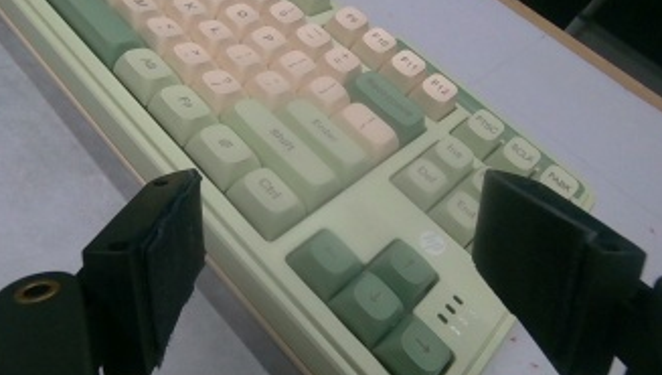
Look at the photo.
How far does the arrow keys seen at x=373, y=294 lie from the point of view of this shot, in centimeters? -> 13.4 cm
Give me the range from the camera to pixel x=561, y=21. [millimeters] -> 1509 mm
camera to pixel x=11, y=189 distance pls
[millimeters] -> 143 mm
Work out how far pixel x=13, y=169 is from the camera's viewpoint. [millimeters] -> 148 mm
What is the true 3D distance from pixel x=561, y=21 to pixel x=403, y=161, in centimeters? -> 161.3 cm
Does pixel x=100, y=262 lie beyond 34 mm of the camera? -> Yes
